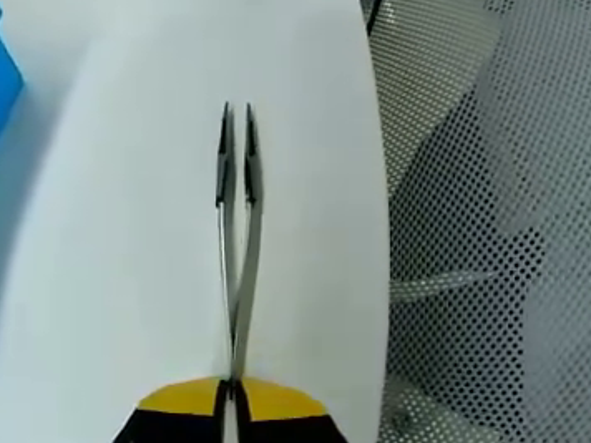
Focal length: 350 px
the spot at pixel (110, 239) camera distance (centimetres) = 12.4
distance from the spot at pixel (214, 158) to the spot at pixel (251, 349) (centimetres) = 8.0
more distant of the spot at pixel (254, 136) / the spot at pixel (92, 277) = spot at pixel (254, 136)
